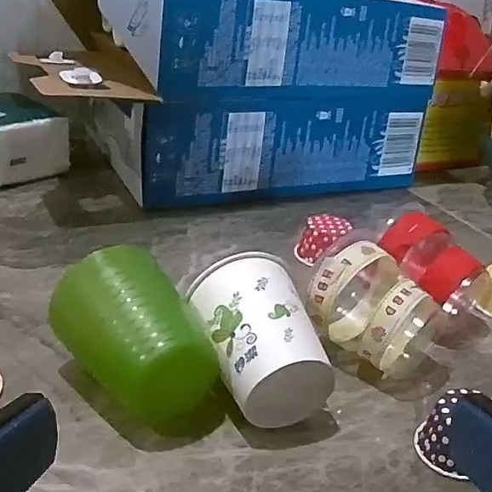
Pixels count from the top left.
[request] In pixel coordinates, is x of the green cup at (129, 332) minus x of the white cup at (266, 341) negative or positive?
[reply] negative
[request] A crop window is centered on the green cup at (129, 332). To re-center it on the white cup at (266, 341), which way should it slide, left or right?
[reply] right
